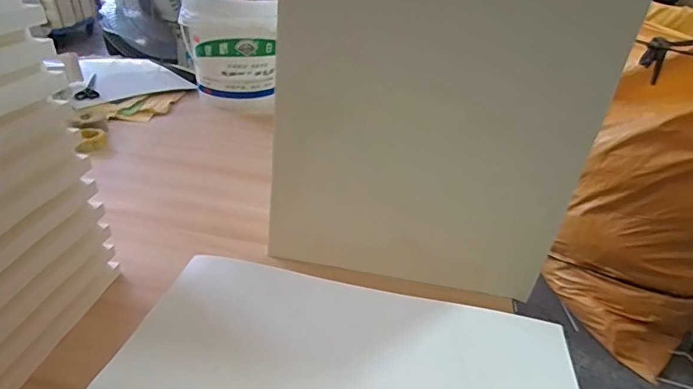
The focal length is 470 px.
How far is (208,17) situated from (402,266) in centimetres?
74.1

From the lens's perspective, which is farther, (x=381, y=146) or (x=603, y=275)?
(x=603, y=275)

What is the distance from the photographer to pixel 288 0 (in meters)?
0.51

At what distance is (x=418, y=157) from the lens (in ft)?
2.00

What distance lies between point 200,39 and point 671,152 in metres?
1.36

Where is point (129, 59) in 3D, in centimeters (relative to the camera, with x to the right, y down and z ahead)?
(-63.4, -39.4, 137.2)

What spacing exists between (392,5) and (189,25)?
0.70m

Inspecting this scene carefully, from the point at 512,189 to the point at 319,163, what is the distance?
0.809ft

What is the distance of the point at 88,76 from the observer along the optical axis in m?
1.15

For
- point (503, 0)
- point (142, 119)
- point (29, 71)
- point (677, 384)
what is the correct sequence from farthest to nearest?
point (677, 384) > point (142, 119) > point (503, 0) > point (29, 71)

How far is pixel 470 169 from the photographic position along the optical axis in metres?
0.60

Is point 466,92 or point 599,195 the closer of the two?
point 466,92

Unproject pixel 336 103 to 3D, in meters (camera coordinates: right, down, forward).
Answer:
(-0.013, -0.113, 0.586)

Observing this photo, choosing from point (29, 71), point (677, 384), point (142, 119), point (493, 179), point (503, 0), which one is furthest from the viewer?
point (677, 384)

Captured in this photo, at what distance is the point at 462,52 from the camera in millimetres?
561

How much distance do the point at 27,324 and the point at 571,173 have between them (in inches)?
24.29

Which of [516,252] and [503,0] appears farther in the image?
[516,252]

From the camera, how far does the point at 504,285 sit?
0.63 m

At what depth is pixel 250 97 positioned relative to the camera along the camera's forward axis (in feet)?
3.75

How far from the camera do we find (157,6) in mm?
1324

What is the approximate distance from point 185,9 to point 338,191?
690mm

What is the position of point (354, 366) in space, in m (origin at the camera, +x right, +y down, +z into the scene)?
(0.007, 0.153, 0.415)

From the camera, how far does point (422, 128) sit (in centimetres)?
59.9
